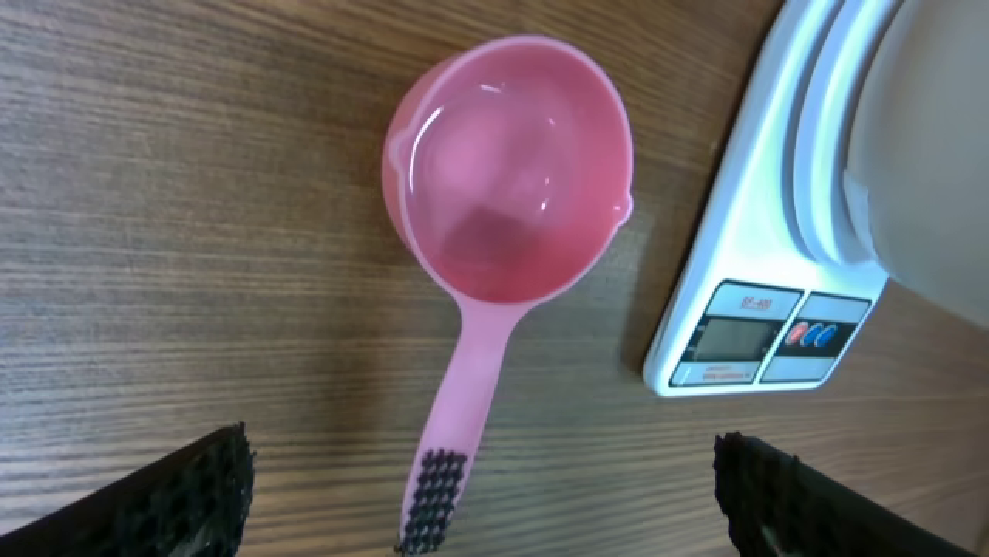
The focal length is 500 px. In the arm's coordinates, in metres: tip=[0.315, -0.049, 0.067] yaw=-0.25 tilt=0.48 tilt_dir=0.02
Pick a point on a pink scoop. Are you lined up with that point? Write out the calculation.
Pink scoop: at (506, 164)
Spot straight below the gripper: (380, 307)
Error right in the picture ≈ 0.043 m
Error up in the picture ≈ 0.045 m
Picture right, in the arm's axes = (cos(yaw), sin(yaw)) = (cos(-0.25), sin(-0.25)) = (0.969, -0.247)
Picture up, in the arm's axes = (-sin(yaw), cos(yaw)) = (0.247, 0.969)
Move = error right × picture right + error up × picture up = 0.043 × (0.969, -0.247) + 0.045 × (0.247, 0.969) = (0.053, 0.033) m
Target = tip + move = (0.315, -0.049) + (0.053, 0.033) = (0.368, -0.016) m
Distance to move = √(0.053² + 0.033²) = 0.062 m
Lined up (within 0.02 m)? 0.062 ≥ 0.02, so no
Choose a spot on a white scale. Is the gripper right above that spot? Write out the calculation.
White scale: at (781, 285)
Spot straight below the gripper: (380, 307)
Error right in the picture ≈ 0.181 m
Error up in the picture ≈ -0.014 m, ignoring height (the point only appears above the landing spot because of the viewpoint)
Picture right, in the arm's axes = (cos(yaw), sin(yaw)) = (cos(-0.25), sin(-0.25)) = (0.969, -0.247)
Picture up, in the arm's axes = (-sin(yaw), cos(yaw)) = (0.247, 0.969)
Move = error right × picture right + error up × picture up = 0.181 × (0.969, -0.247) + (-0.014) × (0.247, 0.969) = (0.172, -0.058) m
Target = tip + move = (0.315, -0.049) + (0.172, -0.058) = (0.487, -0.107) m
Distance to move = √(0.172² + (-0.058)²) = 0.182 m
Lined up (within 0.02 m)? 0.182 ≥ 0.02, so no
